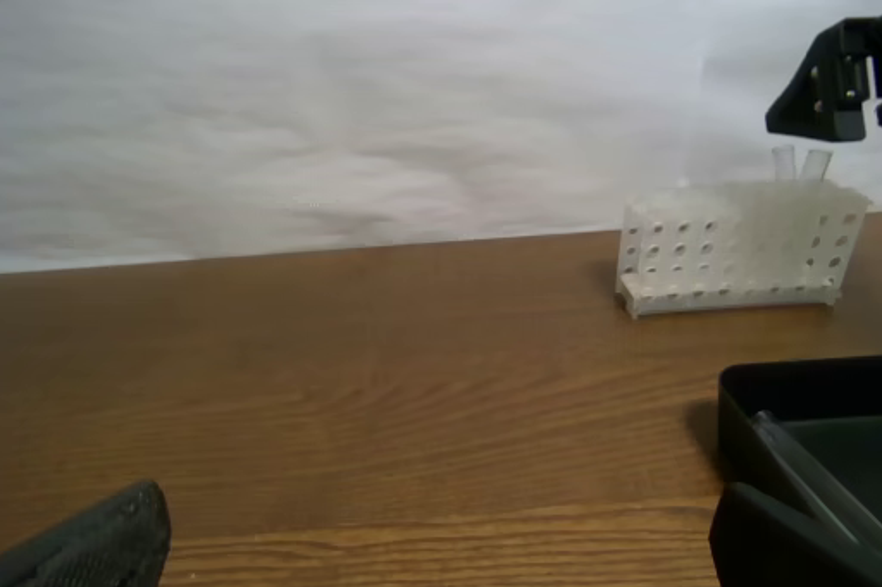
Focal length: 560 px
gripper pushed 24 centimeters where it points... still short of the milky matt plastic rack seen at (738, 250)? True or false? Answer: true
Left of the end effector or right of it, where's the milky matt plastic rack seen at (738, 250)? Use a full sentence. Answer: Aligning the TCP with the milky matt plastic rack seen at (738, 250) requires a shift to the right.
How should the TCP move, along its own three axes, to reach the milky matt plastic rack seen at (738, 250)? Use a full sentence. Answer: The TCP reaches the milky matt plastic rack seen at (738, 250) after a tool-frame translation of 22.1 centimeters to the right, 8.3 centimeters down and 36.7 centimeters forward.
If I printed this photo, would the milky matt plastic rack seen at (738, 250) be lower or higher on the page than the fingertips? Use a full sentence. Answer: The milky matt plastic rack seen at (738, 250) is higher in the photo.
